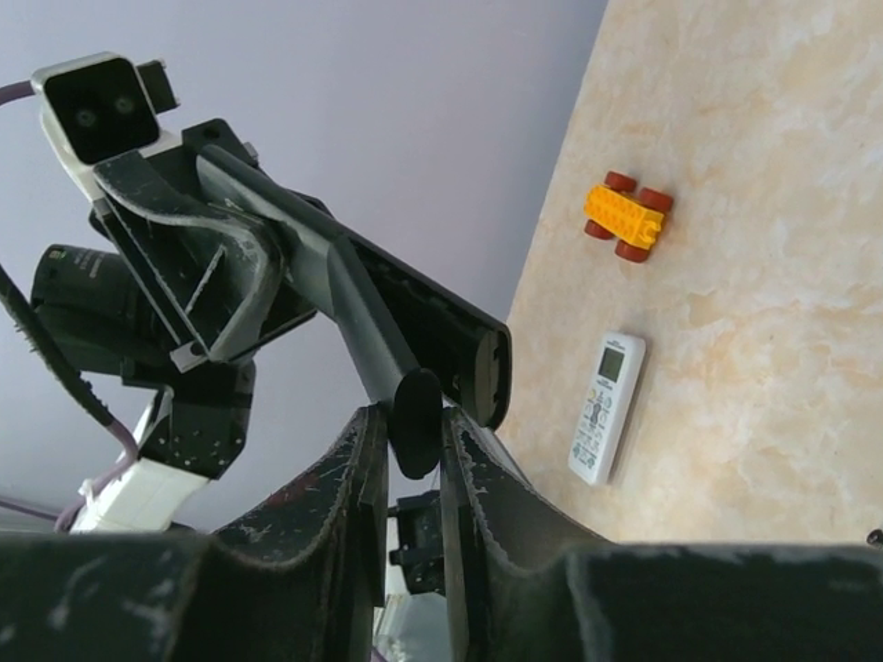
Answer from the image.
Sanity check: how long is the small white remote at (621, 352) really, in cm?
12.9 centimeters.
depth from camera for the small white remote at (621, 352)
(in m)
I'd estimate 0.499 meters.
